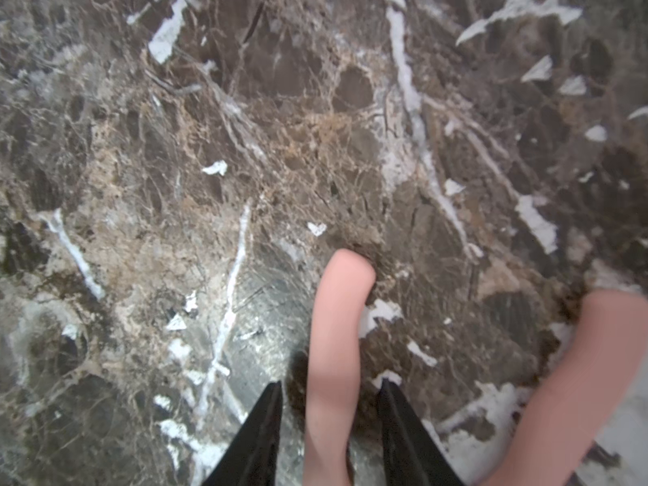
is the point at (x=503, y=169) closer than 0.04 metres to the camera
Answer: no
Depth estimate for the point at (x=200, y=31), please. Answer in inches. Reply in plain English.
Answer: Measured from the camera, the point at (x=200, y=31) is 4.5 inches away.
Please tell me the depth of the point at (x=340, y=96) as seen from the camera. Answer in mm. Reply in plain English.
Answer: Measured from the camera, the point at (x=340, y=96) is 106 millimetres away.
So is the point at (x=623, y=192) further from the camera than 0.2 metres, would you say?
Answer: no
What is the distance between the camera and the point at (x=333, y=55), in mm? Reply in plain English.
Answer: The point at (x=333, y=55) lies at roughly 107 millimetres from the camera.
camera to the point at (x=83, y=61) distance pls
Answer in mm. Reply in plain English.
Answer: The point at (x=83, y=61) lies at roughly 121 millimetres from the camera.
